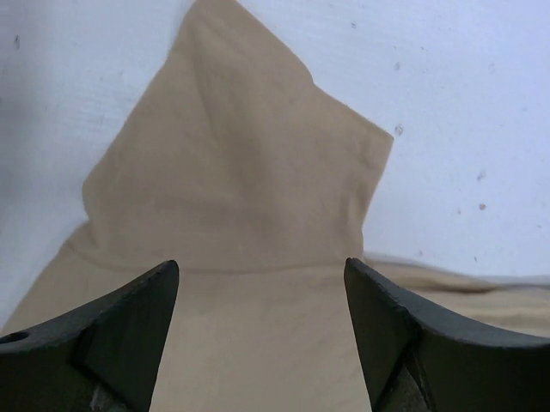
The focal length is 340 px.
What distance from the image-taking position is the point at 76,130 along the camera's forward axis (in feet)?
0.666

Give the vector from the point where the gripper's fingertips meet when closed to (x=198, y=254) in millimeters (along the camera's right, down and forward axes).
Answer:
(-49, 8, 87)

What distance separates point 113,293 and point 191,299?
0.141m

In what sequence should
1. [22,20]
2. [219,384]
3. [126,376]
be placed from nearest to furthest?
1. [126,376]
2. [22,20]
3. [219,384]

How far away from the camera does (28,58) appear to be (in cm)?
19.0

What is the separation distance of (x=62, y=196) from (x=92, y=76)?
7.6cm

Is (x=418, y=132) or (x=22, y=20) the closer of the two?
(x=22, y=20)

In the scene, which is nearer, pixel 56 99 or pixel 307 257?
pixel 56 99

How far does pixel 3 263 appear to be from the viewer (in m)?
0.207

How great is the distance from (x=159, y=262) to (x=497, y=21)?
12.32 inches

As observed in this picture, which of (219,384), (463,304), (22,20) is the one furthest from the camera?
(463,304)

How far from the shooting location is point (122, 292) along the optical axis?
0.344 feet

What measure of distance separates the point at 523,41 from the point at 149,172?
30.7cm

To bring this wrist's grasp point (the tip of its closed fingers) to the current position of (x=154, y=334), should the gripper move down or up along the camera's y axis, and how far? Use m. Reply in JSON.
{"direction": "down", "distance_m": 0.020}

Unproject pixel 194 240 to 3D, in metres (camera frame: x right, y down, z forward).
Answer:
(-0.060, 0.022, 0.233)

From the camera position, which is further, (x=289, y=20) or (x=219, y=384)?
(x=219, y=384)

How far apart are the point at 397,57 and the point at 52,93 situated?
23.0 centimetres

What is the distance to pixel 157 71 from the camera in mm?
208

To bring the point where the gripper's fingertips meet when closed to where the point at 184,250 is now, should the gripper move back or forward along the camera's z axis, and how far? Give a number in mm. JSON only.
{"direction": "forward", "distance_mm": 84}

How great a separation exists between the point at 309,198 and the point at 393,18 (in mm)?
142

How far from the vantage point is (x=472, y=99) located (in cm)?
26.6

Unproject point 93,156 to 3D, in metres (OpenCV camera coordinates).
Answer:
(-0.117, -0.033, 0.208)

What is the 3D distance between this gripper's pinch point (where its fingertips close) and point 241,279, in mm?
104

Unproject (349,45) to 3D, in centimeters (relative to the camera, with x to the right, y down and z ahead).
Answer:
(4.8, -11.5, 23.4)

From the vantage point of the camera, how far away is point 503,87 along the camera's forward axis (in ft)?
0.888

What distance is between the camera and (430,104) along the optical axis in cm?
25.8

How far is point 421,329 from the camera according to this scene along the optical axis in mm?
75
